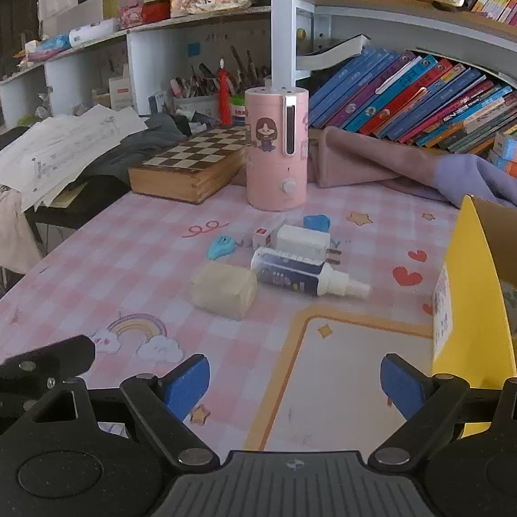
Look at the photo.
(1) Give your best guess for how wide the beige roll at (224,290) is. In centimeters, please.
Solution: 6.2cm
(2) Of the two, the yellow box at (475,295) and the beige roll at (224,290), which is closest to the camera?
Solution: the yellow box
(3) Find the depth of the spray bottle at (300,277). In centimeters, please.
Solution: 32.3cm
